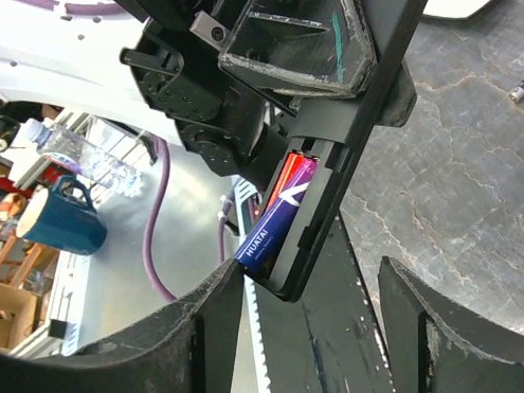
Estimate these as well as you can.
Please, the length of the purple battery, in millimetres? Digits only. Answer: 42
Need depth of the purple battery from the camera. In millimetres, please. Digits only. Answer: 140
